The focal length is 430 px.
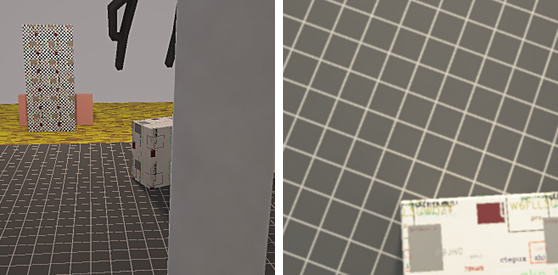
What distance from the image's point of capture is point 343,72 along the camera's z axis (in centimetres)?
30.7

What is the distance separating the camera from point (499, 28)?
0.313m

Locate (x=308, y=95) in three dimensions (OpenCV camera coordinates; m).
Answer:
(-0.078, -0.030, 0.304)

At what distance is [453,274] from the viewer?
0.629ft

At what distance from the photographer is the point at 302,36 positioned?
0.310 metres

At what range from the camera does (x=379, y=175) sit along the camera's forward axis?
0.297m

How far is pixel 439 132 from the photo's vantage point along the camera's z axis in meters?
0.302

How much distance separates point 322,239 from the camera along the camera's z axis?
29.0 cm

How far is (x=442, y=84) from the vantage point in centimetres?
30.7

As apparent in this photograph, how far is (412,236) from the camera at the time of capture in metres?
0.194
